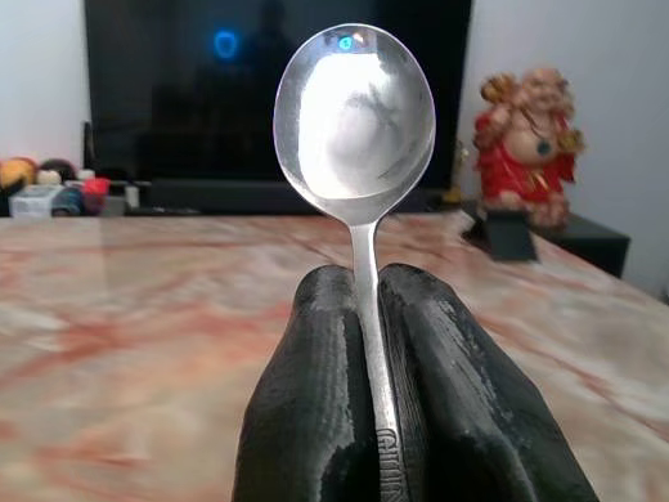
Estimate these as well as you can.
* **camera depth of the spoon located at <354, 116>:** 13 centimeters
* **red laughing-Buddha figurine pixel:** <529, 147>
